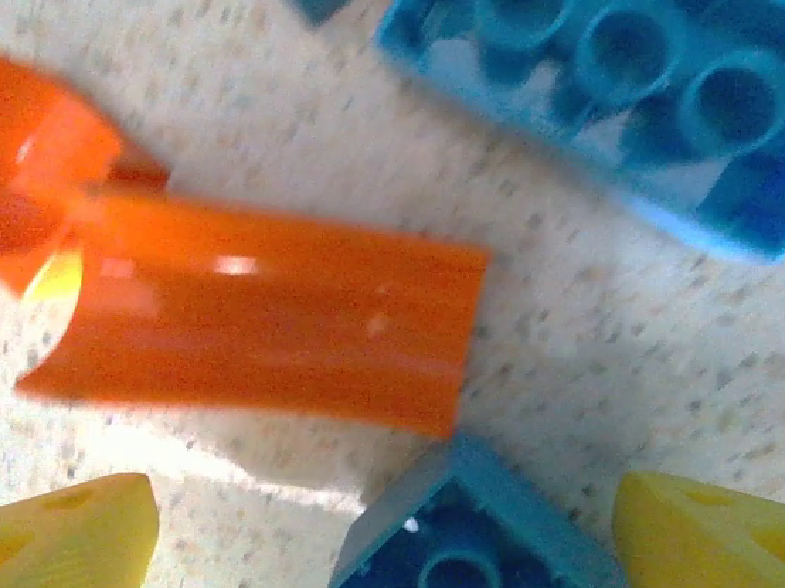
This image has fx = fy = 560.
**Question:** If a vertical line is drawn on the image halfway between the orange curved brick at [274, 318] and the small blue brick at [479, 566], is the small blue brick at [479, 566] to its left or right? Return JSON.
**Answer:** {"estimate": "right"}

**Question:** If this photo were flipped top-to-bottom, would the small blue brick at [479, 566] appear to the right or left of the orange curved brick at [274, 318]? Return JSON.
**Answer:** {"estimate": "right"}

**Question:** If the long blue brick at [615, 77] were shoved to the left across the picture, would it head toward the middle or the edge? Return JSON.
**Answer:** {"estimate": "the middle"}

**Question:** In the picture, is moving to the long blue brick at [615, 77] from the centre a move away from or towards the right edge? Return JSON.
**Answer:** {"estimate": "towards"}

